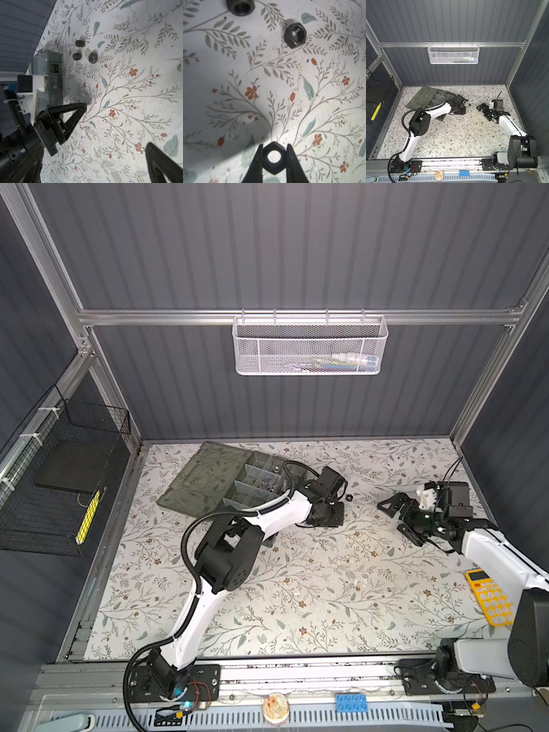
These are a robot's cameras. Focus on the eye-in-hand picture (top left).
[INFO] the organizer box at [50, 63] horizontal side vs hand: left
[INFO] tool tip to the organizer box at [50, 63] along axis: 26 cm
